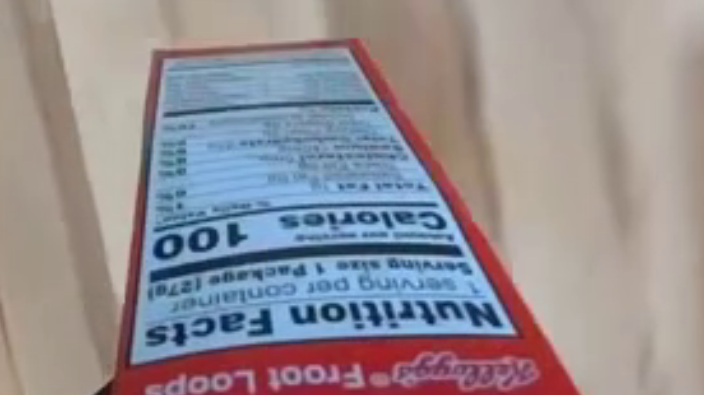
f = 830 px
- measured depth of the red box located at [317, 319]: 0.077 m
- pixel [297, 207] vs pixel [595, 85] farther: pixel [595, 85]
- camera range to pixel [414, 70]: 0.262 m
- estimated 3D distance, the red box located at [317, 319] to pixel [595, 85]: 0.201 m
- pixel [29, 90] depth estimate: 0.272 m
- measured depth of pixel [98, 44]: 0.268 m
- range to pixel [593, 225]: 0.266 m
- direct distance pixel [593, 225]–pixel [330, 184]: 0.180 m
